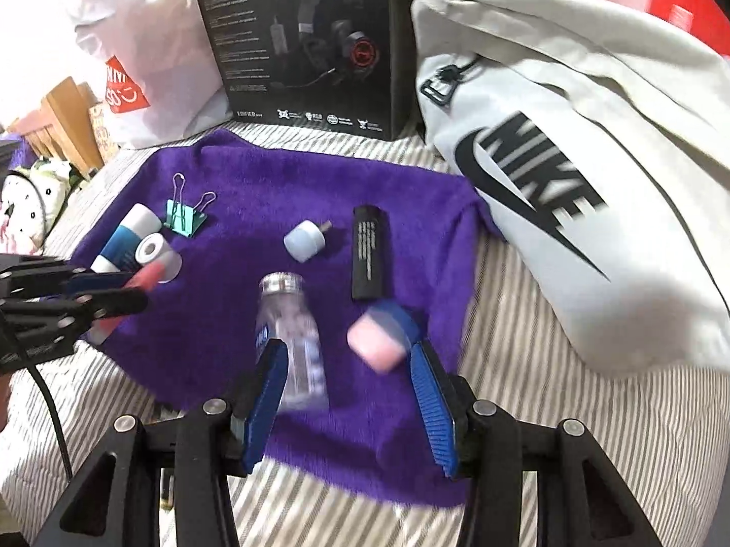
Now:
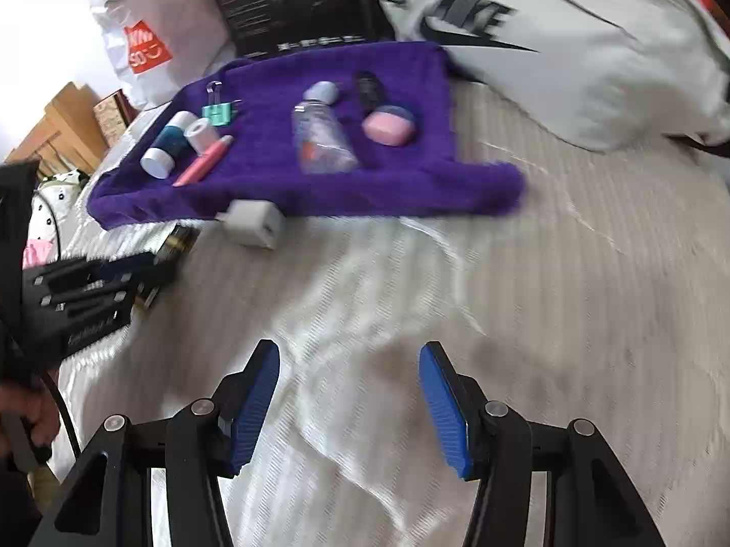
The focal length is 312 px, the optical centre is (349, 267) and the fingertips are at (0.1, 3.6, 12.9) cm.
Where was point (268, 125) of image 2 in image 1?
[235, 267]
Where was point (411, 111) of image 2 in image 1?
[413, 312]
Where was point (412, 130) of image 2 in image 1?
[403, 356]
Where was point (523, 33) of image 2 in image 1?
[604, 248]
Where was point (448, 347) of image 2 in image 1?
out of view
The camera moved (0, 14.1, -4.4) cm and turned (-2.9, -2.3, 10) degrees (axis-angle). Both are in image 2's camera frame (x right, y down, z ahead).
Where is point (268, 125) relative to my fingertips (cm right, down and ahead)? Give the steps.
In image 1: (235, 267)
Lens distortion: too large to triangulate
Depth by eye ≈ 27.8 cm
Right of the camera ≈ -8.0 cm
Down from the camera ≈ -14.0 cm
Offset = (right, down, depth) - fingertips = (-8.0, -14.0, 27.8) - (0.1, 3.6, 12.9) = (-8.1, -17.6, 14.9) cm
Would the fingertips close on that exact spot? no
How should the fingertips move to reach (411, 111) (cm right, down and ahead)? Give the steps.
In image 1: (413, 312)
Lens distortion: too large to triangulate
Depth by eye ≈ 22.9 cm
Right of the camera ≈ 5.0 cm
Down from the camera ≈ -12.7 cm
Offset = (right, down, depth) - fingertips = (5.0, -12.7, 22.9) - (0.1, 3.6, 12.9) = (4.9, -16.3, 10.0) cm
Would the fingertips close on that exact spot? no
